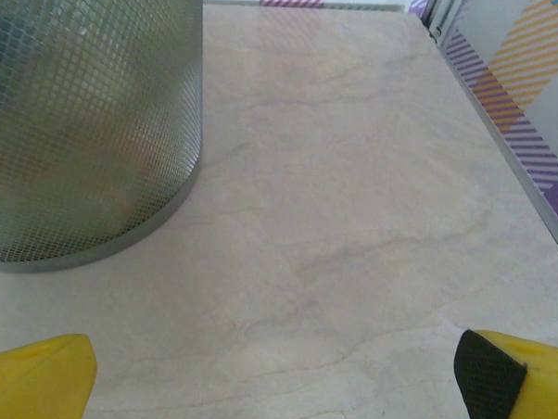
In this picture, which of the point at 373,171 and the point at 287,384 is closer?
the point at 287,384

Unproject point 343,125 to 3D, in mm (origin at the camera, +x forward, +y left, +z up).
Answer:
(345, -60, 79)

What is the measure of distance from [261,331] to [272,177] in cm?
12.6

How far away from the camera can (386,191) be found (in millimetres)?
302

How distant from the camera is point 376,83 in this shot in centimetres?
39.0

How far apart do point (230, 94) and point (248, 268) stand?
18.8cm

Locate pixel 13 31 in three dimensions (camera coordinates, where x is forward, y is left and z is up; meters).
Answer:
(0.112, 0.083, 0.056)

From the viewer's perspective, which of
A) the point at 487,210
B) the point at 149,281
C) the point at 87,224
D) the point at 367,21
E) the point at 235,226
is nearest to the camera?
the point at 87,224

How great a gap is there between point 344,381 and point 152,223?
0.518 ft

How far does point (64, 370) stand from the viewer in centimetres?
8.0

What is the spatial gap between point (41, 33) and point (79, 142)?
0.048 meters

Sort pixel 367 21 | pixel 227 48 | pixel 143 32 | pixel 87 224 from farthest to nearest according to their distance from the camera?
1. pixel 367 21
2. pixel 227 48
3. pixel 87 224
4. pixel 143 32

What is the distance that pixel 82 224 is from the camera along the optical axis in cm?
19.7

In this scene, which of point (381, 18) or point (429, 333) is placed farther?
point (381, 18)

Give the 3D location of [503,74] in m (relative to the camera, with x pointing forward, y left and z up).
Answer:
(0.431, -0.263, 0.158)

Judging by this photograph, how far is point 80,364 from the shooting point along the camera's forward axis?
86mm

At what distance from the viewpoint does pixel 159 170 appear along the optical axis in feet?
0.708

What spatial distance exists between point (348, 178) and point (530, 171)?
0.236m

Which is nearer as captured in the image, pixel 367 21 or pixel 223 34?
pixel 223 34

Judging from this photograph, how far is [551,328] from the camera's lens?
246 millimetres

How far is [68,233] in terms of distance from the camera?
0.197m

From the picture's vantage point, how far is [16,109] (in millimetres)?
128
